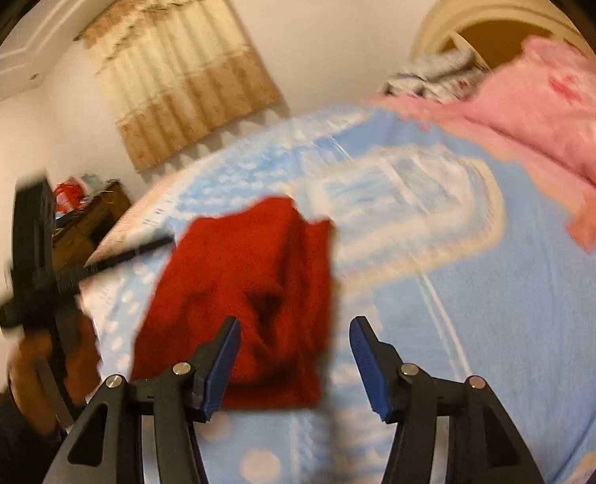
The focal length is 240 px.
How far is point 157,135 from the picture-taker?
178.3 cm

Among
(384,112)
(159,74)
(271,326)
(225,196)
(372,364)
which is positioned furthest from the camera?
(159,74)

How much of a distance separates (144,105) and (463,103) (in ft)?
7.554

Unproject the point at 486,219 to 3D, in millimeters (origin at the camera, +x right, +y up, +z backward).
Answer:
(206, 29, -206)

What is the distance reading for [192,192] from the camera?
0.692 m

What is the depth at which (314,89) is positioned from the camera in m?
1.737

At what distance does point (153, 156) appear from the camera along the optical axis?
1.887 meters

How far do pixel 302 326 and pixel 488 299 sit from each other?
154mm

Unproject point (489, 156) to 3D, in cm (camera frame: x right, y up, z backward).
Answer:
(32.1, 15.1, -29.4)

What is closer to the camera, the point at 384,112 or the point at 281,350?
the point at 281,350

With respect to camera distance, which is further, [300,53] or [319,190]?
[300,53]

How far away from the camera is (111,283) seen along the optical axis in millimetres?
440

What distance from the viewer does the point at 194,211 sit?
21.34 inches

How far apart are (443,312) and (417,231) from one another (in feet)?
0.335

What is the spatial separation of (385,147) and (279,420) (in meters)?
0.473

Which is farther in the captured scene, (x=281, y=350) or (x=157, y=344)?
(x=157, y=344)

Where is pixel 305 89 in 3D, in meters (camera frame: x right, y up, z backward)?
(0.064, 1.276, -1.732)

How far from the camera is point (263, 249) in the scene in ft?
0.721

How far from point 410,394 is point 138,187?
8.965 ft

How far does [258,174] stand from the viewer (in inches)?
22.04

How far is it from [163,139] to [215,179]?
1.641 metres

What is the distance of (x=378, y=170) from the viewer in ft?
1.208

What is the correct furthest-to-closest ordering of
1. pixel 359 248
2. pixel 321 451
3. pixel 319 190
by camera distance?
1. pixel 319 190
2. pixel 359 248
3. pixel 321 451
